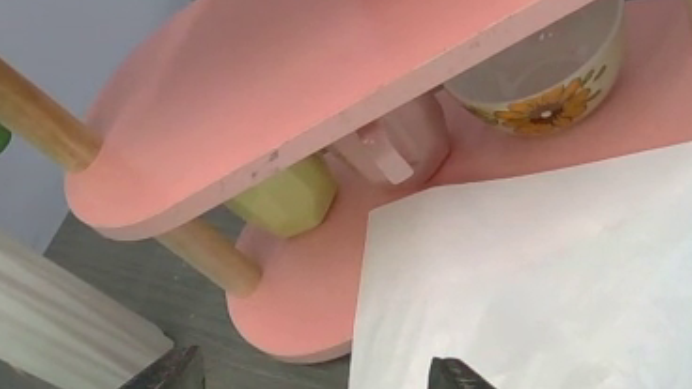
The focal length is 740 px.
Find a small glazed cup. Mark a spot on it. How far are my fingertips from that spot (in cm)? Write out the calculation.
Where the fingertips would meet: pixel (312, 372), depth: about 14.9 cm
Small glazed cup: pixel (546, 81), depth: about 41.2 cm
Ahead = object depth - fingertip depth = 41.2 - 14.9 = 26.3 cm
Right of the fingertips: about 12.6 cm
Down from the fingertips: about -13.1 cm
Distance = sqrt(ahead^2 + right^2 + down^2) = sqrt(26.3^2 + 12.6^2 + (-13.1)^2) = 32.0 cm
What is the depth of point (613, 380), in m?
0.394
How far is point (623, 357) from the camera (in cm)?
39.6
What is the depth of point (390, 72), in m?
0.331
